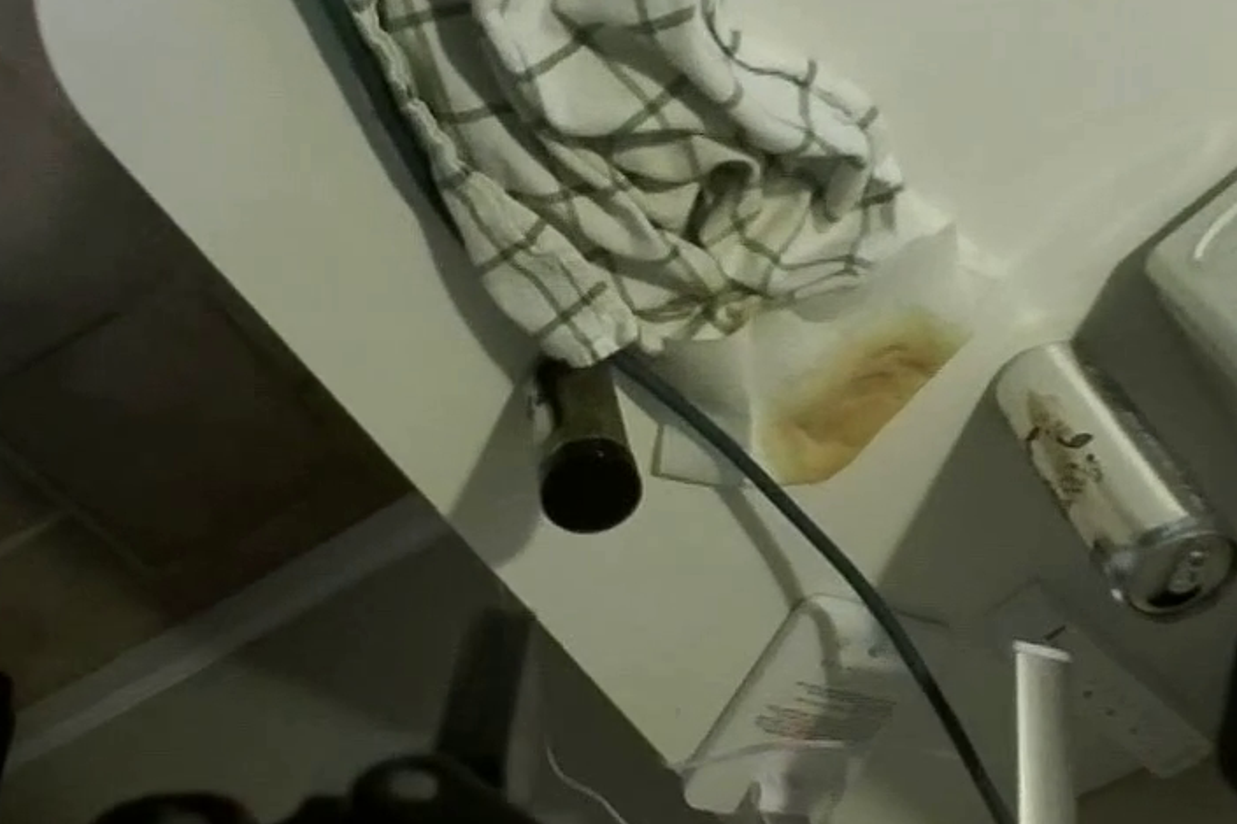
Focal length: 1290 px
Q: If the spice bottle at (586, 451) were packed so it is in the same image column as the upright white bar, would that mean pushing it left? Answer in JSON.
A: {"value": "no"}
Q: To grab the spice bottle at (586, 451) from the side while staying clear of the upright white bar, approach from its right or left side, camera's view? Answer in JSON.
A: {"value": "left"}
